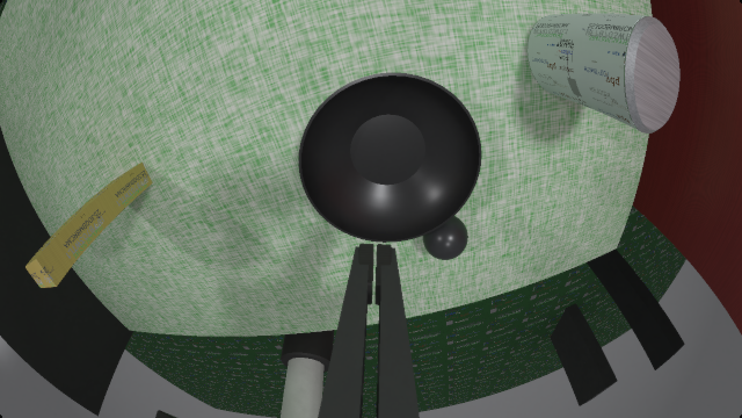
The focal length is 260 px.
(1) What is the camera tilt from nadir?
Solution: 33 deg
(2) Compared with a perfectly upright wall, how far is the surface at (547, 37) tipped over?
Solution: 0 deg
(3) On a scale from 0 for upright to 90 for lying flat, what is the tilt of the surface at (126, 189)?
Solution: 0 deg
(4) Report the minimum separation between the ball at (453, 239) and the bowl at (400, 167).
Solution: 0.4 in
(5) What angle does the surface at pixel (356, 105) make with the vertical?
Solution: 52 deg
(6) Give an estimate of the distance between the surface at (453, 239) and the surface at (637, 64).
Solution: 7.5 in
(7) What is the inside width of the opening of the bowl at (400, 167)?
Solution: 5.0 in
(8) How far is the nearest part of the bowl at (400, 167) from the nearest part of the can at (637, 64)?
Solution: 3.0 in
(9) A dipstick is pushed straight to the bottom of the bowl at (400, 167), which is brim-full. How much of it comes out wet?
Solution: 1.4 in
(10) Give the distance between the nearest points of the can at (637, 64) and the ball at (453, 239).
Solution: 5.6 in
